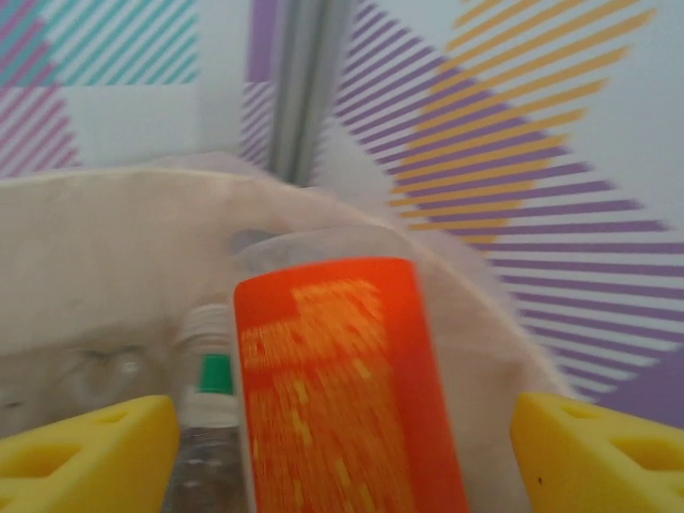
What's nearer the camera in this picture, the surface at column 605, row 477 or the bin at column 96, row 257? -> The surface at column 605, row 477
